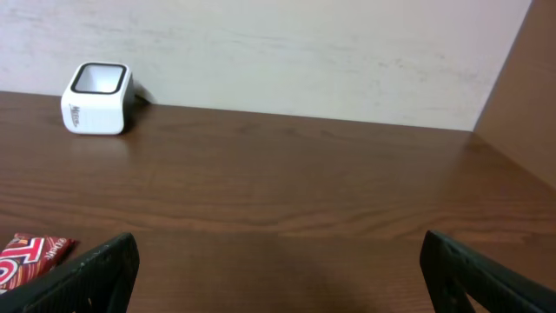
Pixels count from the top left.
jaw tips to the white barcode scanner forward along the gripper's axis: 35.1 cm
camera range to the red packet: 24.1 cm
the red packet left/right of gripper: left
sideways offset of the white barcode scanner from fingertips: 27.0 cm to the left
